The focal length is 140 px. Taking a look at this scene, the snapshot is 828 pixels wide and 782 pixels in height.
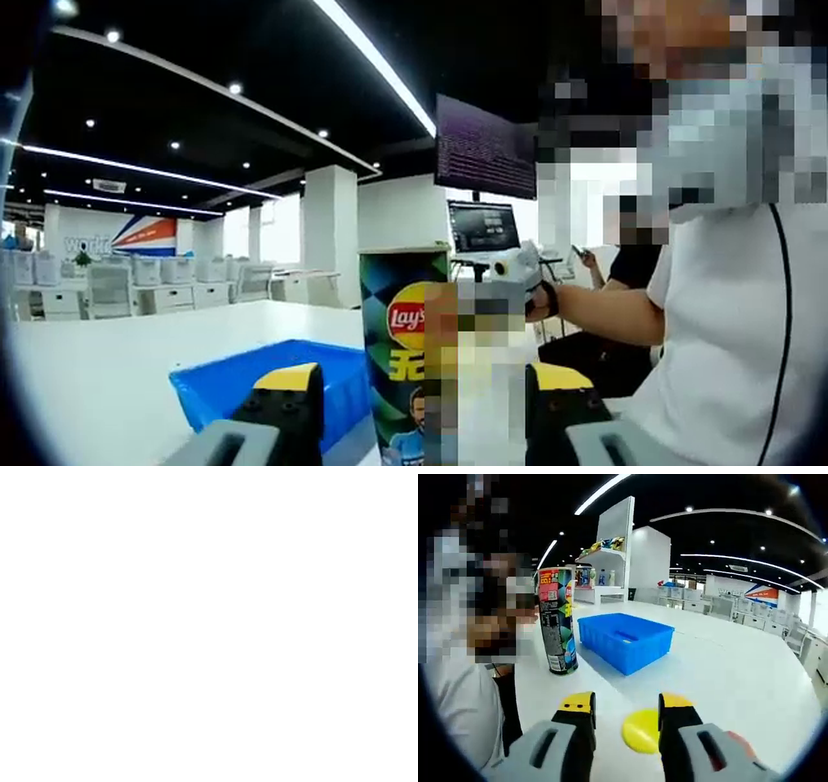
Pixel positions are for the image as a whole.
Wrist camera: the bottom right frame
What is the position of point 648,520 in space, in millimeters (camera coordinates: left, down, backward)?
(-476, -2691, -2564)

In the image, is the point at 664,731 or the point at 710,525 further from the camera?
the point at 710,525

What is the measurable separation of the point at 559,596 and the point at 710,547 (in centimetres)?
524.5

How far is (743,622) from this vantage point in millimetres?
1601

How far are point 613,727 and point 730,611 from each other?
7.601 ft

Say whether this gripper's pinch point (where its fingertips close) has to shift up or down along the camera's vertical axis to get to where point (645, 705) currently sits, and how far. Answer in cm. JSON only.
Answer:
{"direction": "down", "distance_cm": 6.4}

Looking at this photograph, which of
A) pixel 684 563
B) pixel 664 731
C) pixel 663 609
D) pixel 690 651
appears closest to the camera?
pixel 664 731

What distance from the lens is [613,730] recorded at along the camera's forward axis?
13.8cm

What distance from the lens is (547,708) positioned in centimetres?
15.2

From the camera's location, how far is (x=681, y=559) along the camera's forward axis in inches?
197.76

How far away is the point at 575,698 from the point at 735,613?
8.374 feet

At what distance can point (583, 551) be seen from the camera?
145.1 cm

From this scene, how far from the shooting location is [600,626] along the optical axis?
1.412ft

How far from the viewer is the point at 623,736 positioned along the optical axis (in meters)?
0.127

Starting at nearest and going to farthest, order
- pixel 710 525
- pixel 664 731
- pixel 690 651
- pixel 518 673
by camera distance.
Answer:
pixel 664 731, pixel 518 673, pixel 690 651, pixel 710 525

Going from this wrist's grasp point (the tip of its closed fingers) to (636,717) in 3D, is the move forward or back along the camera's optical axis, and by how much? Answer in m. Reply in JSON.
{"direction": "forward", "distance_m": 0.027}

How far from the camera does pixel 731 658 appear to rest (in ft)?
1.034

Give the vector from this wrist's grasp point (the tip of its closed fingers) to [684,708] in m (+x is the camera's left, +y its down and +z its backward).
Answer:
(-0.025, -0.002, 0.054)

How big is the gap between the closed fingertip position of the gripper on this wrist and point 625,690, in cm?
10.6

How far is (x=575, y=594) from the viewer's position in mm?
1488

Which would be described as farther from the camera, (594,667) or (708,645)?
(708,645)

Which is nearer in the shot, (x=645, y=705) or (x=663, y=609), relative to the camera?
(x=645, y=705)

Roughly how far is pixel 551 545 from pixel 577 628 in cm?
494.2

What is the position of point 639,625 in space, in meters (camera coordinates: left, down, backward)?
(-0.031, -0.010, -0.413)

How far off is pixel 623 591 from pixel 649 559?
199.1cm

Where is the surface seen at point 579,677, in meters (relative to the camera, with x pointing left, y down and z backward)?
(0.099, 0.097, -0.240)

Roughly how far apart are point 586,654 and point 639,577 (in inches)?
115.00
